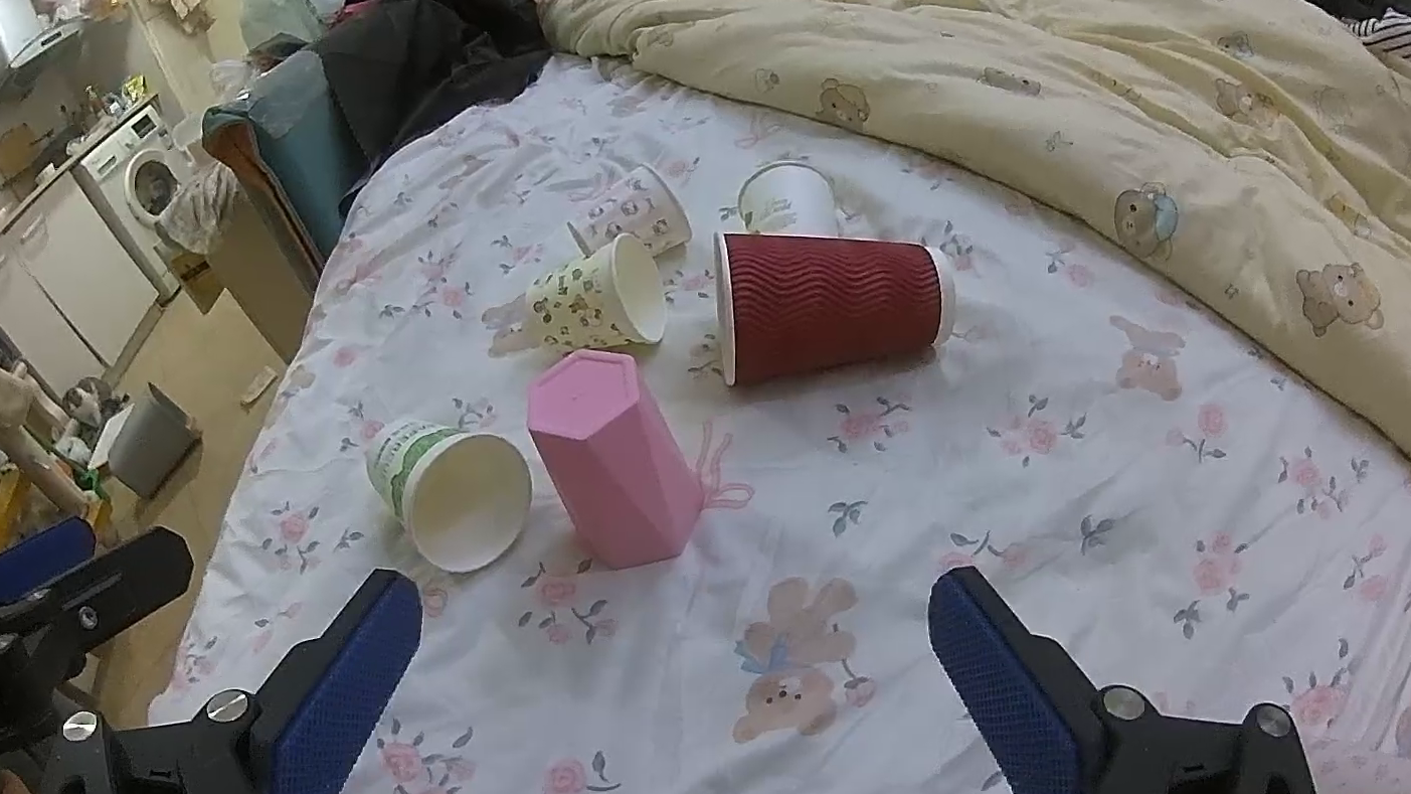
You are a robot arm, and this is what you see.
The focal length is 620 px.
(1) Passing an item from the spot of the green-printed paper cup at (456, 489) to the spot of the red ribbed cup at (797, 303), which image direction does it move: right or left?
Solution: right
(2) Which side of centre, right or left, is the only one the green-printed paper cup at (456, 489) is present in?
Solution: left
